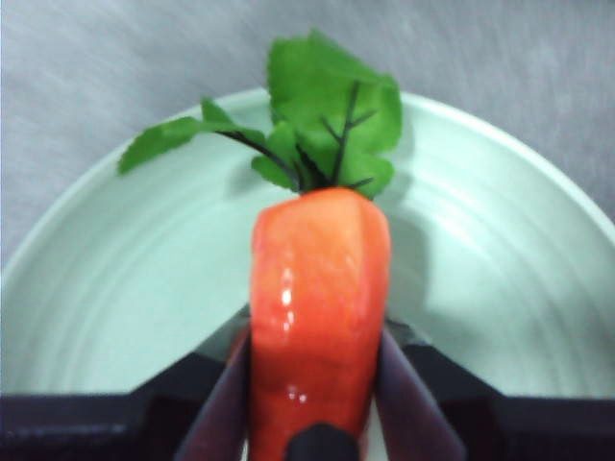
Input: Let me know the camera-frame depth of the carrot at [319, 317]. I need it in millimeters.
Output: 98
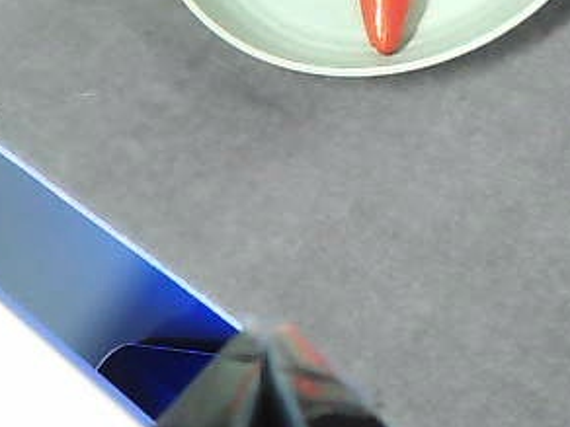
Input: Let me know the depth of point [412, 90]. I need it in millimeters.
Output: 357
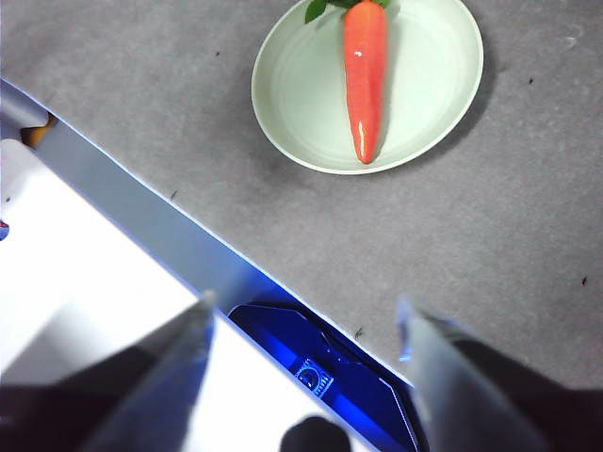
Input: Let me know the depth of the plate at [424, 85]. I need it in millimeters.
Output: 368
